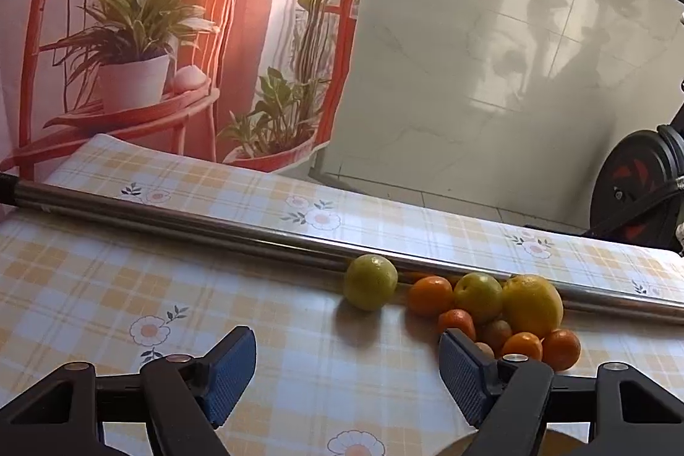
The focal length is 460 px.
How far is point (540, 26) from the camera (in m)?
1.28
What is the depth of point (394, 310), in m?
0.40
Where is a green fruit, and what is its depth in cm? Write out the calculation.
Location: (372, 276)
Edges: (358, 308), (381, 256)
Apparent span = sqrt((381 - 358)^2 + (308 - 256)^2) = 57 px
True span ≈ 4.7 cm
Distance from the camera = focal length * true span / apparent span = 460 * 4.7 / 57 = 37.9 cm
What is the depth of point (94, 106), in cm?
62.2
